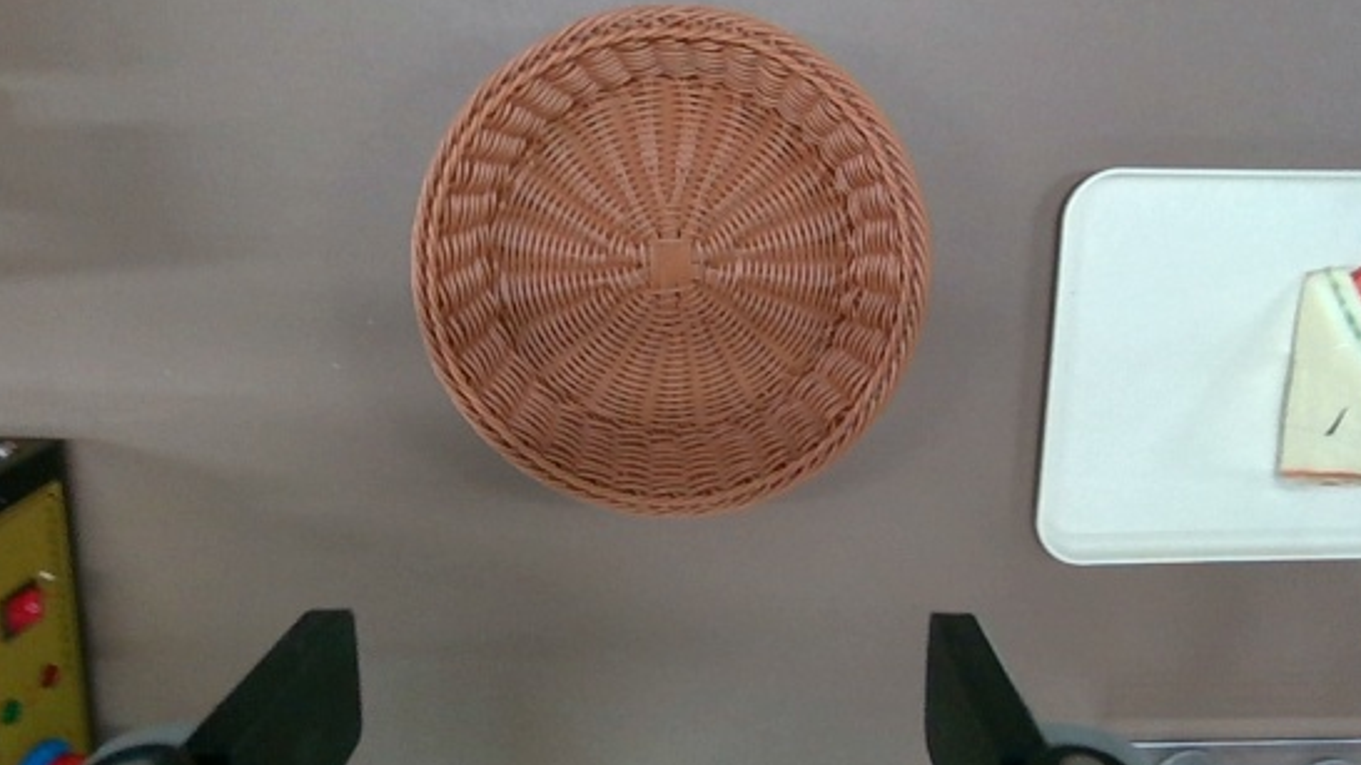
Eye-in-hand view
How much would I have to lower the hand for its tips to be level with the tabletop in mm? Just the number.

448

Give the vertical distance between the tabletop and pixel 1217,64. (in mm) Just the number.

0

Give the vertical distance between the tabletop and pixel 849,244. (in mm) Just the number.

16

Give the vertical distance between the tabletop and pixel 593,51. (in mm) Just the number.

50

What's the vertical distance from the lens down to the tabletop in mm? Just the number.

597

